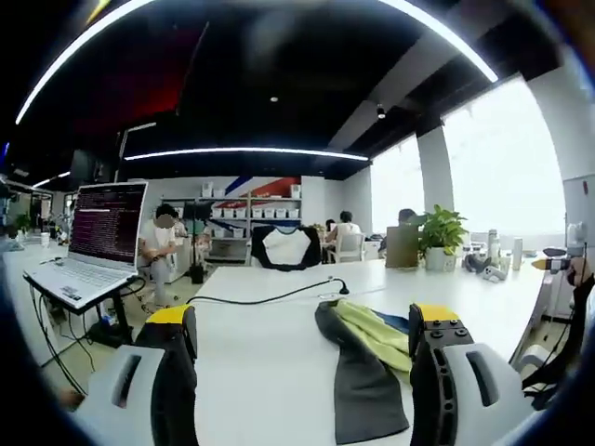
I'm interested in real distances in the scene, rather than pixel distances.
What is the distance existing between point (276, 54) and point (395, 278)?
241.2 centimetres

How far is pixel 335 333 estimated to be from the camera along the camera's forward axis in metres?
0.37

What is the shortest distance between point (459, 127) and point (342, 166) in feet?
11.87

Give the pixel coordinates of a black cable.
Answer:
[258, 302]

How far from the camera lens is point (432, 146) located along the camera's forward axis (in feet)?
8.23

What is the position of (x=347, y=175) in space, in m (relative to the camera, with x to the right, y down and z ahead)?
(1.312, -1.406, 5.824)

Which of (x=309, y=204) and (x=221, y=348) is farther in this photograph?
(x=309, y=204)

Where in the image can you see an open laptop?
[93,246]

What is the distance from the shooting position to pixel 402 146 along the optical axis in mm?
3365

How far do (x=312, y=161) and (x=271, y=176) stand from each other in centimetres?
129.4

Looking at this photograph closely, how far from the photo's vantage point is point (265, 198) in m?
5.27

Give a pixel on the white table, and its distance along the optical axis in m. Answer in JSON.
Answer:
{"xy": [270, 373], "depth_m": 0.249}

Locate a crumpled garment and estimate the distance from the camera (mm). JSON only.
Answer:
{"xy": [367, 358], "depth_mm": 266}

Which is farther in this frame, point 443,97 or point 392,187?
point 392,187

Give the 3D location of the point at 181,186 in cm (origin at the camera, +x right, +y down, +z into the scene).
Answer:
(-359.7, -100.9, 485.2)

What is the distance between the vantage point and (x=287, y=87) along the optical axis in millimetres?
2222

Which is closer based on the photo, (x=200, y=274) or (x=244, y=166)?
(x=200, y=274)

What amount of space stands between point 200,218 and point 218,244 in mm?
1580

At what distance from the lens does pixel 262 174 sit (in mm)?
5515

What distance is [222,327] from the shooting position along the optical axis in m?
0.39

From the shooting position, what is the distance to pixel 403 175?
3411mm
